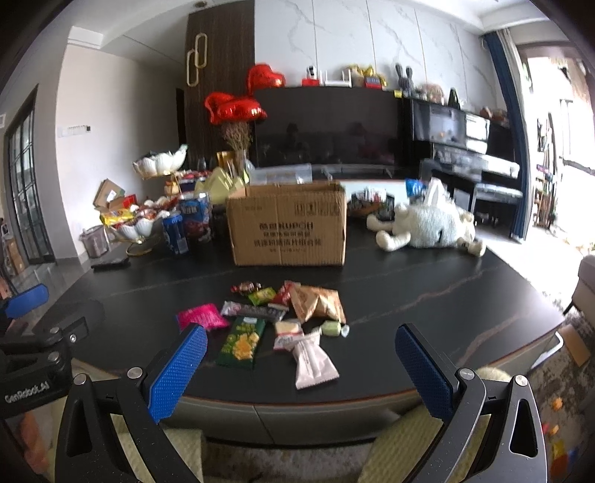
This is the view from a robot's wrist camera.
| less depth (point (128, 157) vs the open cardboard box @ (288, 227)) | The open cardboard box @ (288, 227). |
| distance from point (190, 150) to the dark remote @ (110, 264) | 65.8 inches. |
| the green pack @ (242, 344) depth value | 11.4 inches. |
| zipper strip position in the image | Not in frame. |
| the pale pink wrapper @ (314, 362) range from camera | 9.9 inches. |
